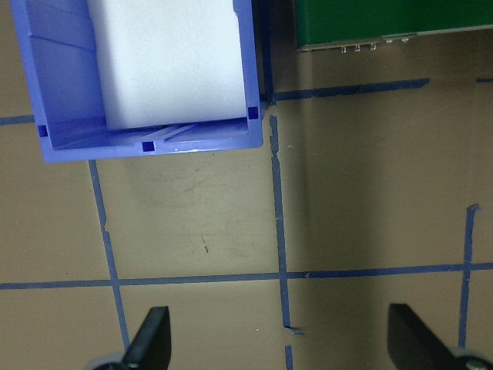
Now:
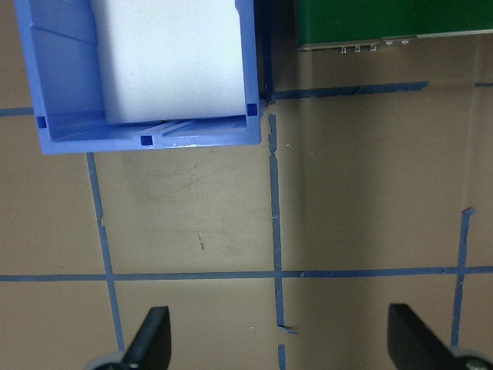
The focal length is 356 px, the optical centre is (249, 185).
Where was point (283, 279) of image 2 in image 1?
[288, 280]
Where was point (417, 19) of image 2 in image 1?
[416, 17]
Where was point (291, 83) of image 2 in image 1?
[291, 84]
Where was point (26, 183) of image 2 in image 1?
[29, 190]
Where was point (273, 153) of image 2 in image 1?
[275, 154]
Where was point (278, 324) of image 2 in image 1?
[284, 326]
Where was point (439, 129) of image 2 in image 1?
[441, 126]
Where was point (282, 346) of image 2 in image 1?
[289, 347]
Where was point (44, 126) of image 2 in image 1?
[45, 134]
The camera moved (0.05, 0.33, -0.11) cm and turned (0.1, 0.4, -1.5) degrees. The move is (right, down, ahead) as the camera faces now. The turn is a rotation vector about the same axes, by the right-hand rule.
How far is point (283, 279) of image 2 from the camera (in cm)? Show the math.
Match in image 1: (288, 280)
Lens distortion: small
With the camera's turn undone = (288, 280) rotated by (-0.1, -0.4, 1.5) degrees = (283, 282)
Shift in y = 282 - 279 = 3 px, too small to triangulate
Depth by eye: about 45.2 cm
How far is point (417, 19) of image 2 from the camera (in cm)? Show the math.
Match in image 1: (416, 17)
Lens distortion: small
With the camera's turn undone = (416, 17) rotated by (-0.1, -0.4, 1.5) degrees = (417, 23)
Shift in y = 23 - 19 = 4 px, too small to triangulate
Depth by eye: about 32.2 cm
